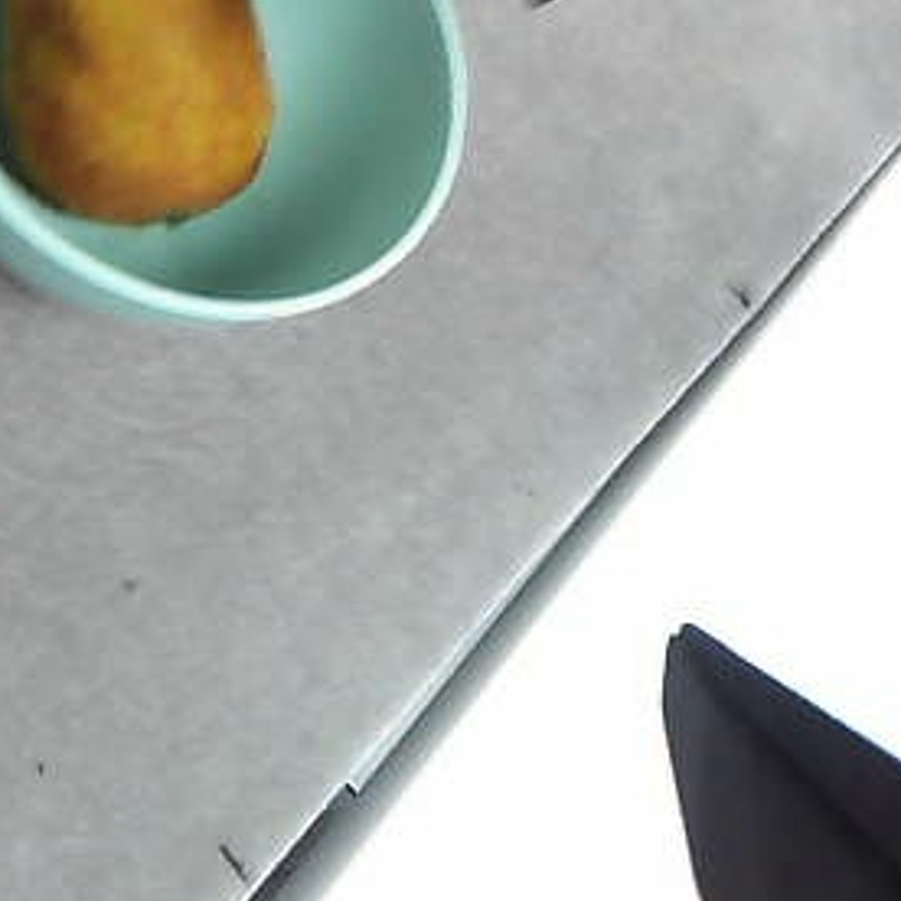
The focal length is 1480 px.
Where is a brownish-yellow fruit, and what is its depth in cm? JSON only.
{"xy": [135, 76], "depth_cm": 29.9}
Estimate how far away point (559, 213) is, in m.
0.41
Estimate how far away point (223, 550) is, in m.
0.33
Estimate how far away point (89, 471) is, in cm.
31.9
